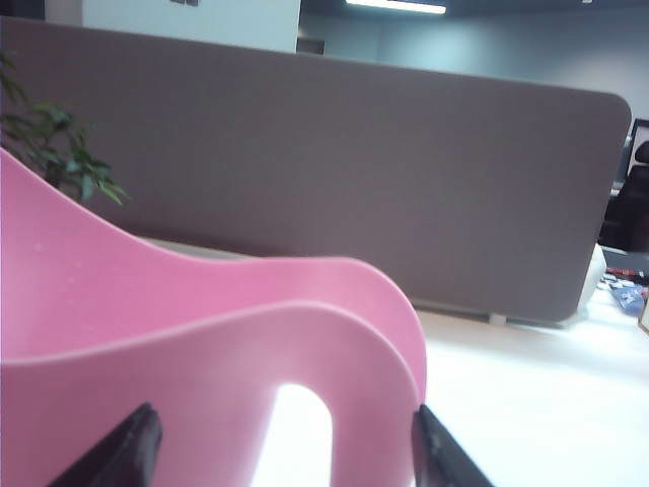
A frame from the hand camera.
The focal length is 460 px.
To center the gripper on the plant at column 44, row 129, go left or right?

Left.

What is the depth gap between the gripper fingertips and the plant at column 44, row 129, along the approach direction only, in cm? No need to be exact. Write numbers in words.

Thirty-two centimetres.

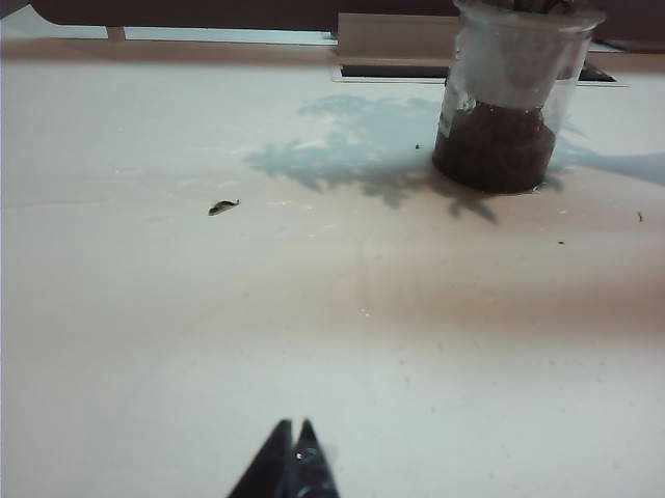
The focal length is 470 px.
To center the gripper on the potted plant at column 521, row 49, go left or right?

Right.

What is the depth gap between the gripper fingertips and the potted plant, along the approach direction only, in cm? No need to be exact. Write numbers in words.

Thirty centimetres.

